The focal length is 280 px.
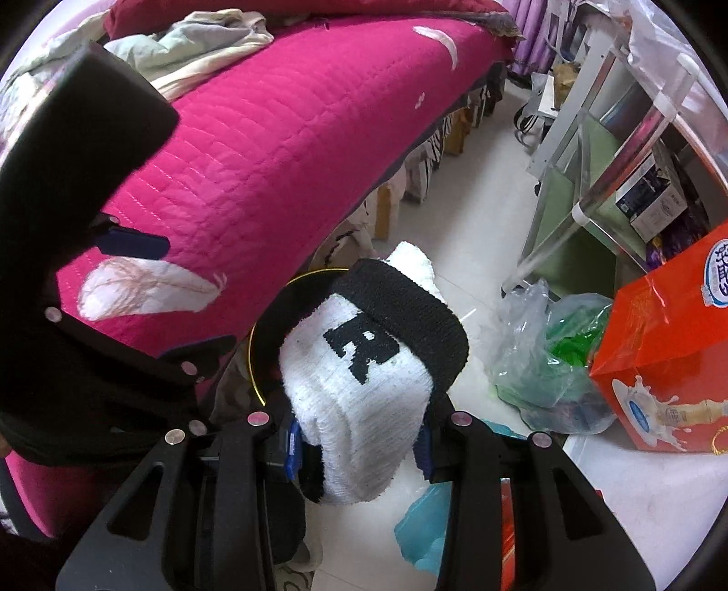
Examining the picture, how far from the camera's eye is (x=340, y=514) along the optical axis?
48.8 cm

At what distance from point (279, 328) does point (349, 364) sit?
0.39 metres

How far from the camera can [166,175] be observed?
17.9cm

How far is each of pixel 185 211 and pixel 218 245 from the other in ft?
0.13

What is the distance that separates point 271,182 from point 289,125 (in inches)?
2.32

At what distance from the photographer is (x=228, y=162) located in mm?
195

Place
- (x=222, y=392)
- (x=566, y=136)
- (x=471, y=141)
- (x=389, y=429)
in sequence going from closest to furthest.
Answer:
(x=389, y=429) < (x=222, y=392) < (x=566, y=136) < (x=471, y=141)

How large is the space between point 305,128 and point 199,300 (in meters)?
0.19

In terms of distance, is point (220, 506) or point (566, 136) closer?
point (220, 506)

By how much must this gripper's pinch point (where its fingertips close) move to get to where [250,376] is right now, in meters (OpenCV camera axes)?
(-0.146, 0.067, 0.216)

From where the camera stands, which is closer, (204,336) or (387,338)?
(387,338)

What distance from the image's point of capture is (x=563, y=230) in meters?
0.36

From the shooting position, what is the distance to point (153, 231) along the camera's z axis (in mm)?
171

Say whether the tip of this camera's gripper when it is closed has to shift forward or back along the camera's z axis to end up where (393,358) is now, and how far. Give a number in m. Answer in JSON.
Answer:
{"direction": "back", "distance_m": 0.053}

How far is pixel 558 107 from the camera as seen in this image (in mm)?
559

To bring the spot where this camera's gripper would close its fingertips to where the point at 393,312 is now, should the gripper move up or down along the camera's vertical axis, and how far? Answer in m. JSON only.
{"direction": "up", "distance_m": 0.033}

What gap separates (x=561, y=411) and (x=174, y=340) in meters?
0.57

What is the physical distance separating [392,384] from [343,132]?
0.27 meters

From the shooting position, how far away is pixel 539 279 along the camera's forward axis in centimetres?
48.9

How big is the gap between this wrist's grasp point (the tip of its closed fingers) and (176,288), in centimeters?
16.4

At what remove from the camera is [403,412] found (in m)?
0.07

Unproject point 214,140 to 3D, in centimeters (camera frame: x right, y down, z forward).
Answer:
(-12.6, -13.9, 19.2)

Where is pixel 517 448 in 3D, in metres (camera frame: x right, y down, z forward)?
(0.047, 0.044, 0.064)

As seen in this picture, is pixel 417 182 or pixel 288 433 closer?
pixel 288 433

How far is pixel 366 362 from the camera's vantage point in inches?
2.98

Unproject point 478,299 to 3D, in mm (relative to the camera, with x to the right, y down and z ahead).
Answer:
(295, 1, 643)

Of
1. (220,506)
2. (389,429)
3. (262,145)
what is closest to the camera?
(220,506)
